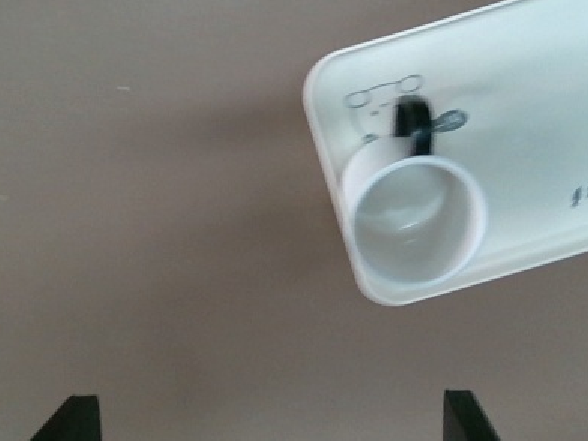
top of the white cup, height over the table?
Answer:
3.4 in
